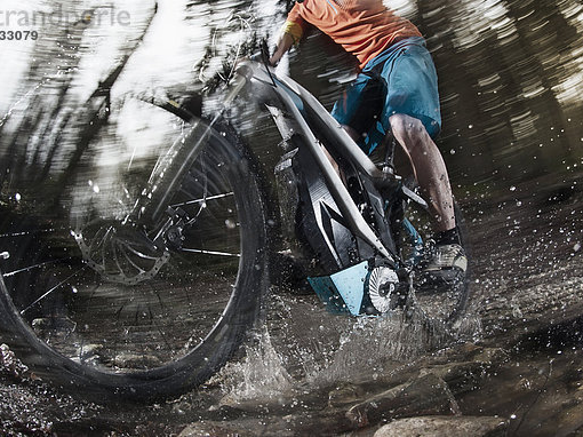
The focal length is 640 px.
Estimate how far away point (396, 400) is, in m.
1.856
